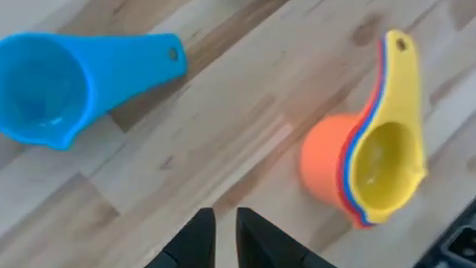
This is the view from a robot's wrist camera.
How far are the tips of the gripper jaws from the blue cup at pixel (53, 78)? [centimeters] 16.0 cm
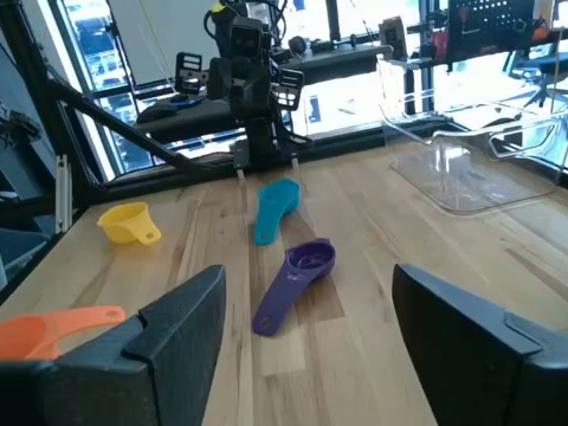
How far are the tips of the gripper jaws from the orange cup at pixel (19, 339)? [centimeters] 33.3 cm
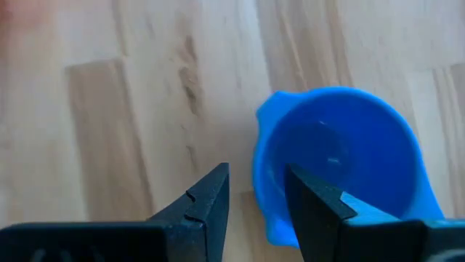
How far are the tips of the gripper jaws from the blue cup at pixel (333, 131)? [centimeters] 6.2 cm
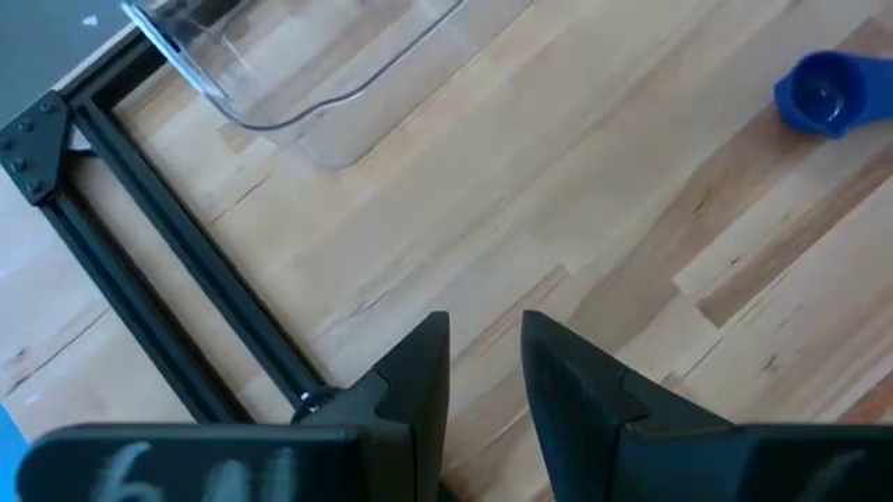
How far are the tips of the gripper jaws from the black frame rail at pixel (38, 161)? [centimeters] 37.3 cm
